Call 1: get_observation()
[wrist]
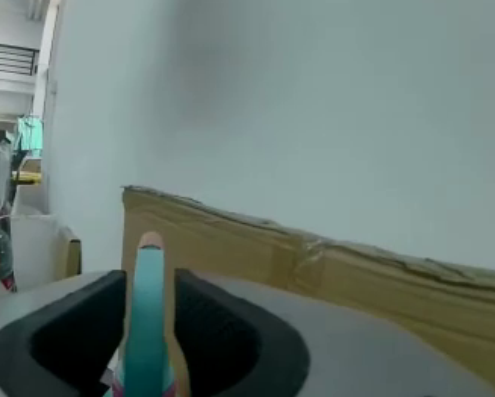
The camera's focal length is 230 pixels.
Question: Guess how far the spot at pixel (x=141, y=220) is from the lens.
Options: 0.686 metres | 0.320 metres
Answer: 0.320 metres

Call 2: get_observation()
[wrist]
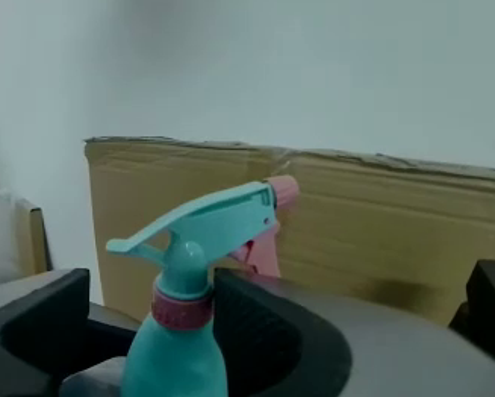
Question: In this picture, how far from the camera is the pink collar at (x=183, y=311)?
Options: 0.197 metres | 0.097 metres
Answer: 0.097 metres

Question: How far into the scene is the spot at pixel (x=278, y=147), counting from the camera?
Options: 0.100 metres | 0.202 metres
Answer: 0.202 metres

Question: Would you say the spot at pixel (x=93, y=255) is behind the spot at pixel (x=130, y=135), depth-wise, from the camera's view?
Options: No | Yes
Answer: Yes

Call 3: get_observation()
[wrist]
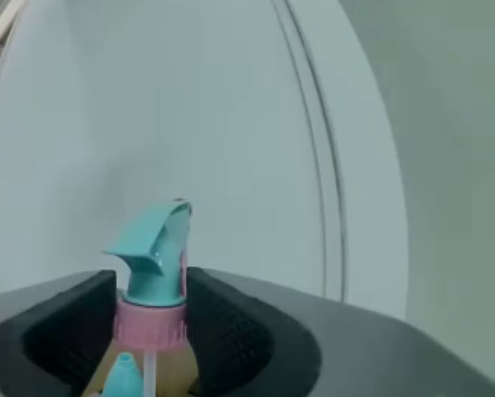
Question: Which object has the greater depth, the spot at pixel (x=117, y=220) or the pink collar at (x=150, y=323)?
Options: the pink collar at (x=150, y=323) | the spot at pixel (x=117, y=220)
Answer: the spot at pixel (x=117, y=220)

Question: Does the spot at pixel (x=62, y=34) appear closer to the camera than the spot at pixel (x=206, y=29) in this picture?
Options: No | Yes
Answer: No

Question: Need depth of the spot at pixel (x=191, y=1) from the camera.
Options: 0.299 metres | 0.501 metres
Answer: 0.501 metres

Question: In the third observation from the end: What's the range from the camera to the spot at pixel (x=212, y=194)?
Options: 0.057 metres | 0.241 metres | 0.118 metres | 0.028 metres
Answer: 0.241 metres

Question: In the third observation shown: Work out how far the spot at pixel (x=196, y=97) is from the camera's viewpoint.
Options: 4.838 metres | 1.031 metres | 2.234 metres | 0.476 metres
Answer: 0.476 metres

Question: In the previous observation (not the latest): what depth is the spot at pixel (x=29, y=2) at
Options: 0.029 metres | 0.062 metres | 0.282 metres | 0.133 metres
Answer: 0.282 metres

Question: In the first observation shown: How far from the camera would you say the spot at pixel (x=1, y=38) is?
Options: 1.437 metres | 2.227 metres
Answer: 2.227 metres

